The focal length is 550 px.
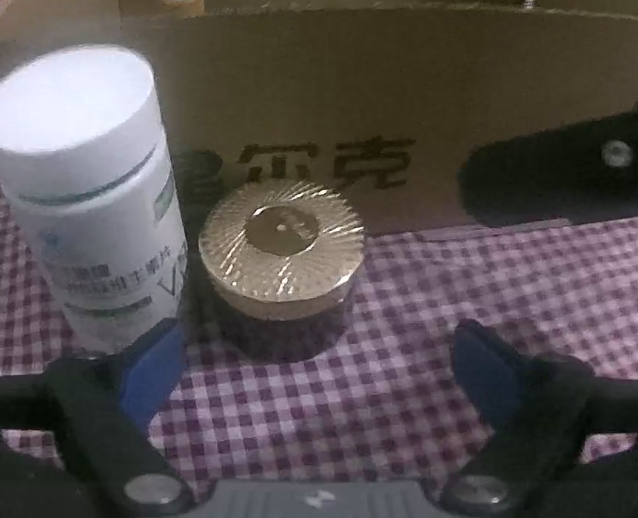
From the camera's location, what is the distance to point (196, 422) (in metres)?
0.183

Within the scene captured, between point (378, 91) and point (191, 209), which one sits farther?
point (191, 209)

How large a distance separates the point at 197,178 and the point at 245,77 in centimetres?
4.6

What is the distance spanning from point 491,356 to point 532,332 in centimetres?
11.5

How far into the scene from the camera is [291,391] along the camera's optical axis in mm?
192

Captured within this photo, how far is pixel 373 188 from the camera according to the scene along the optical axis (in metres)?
0.219

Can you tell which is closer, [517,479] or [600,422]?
[517,479]

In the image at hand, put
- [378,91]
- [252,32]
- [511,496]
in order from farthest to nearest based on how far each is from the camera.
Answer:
1. [378,91]
2. [252,32]
3. [511,496]

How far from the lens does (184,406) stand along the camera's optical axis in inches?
7.34

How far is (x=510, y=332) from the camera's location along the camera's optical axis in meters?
0.217

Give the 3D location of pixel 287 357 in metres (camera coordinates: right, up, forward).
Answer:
(-0.011, -0.035, 0.196)

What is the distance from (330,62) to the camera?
0.172 m

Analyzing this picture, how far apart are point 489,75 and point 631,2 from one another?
0.137 m

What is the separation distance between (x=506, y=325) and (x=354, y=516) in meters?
0.174

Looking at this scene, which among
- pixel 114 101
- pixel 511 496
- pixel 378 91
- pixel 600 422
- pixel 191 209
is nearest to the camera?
pixel 511 496

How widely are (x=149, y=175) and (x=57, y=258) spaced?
3.8 cm

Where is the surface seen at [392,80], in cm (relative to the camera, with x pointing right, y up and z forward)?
(2.5, 6.0, 18.1)

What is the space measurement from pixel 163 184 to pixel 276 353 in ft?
0.237

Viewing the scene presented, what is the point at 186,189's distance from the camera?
20.5cm

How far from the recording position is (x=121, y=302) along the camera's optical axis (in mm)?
166

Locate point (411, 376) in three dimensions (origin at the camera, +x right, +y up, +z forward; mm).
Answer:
(34, -43, 199)

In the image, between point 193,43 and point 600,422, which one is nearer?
point 600,422

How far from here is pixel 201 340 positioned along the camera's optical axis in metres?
0.202
